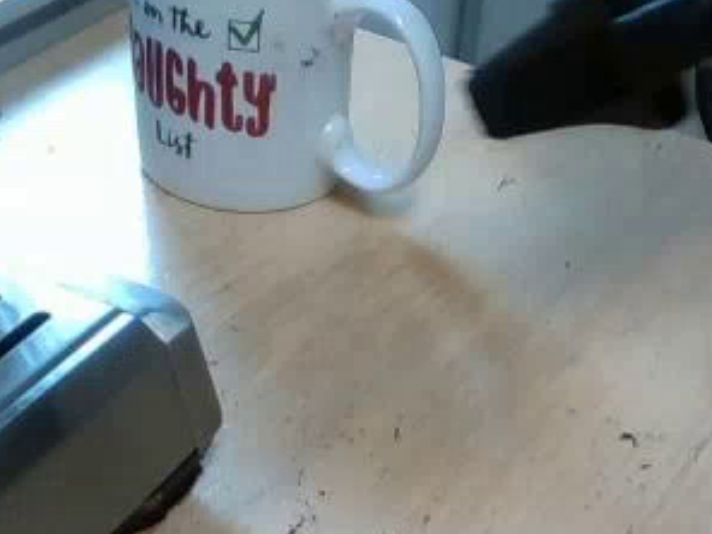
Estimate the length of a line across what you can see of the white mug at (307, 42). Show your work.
True size: about 11.2 cm
Opposite edges: (130, 52), (433, 35)
Size in pixels = sqrt((433 - 130)^2 + (52 - 35)^2) = 303 px
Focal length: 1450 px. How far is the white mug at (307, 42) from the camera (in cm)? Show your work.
Depth = focal length * true size / size in pixels = 1450 * 11.2 / 303 = 53.6 cm
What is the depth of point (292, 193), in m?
0.554
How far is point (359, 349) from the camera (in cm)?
49.7
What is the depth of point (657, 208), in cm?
59.7
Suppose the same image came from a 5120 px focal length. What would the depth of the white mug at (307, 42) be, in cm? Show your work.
Depth = focal length * true size / size in pixels = 5120 * 11.2 / 303 = 189.3 cm
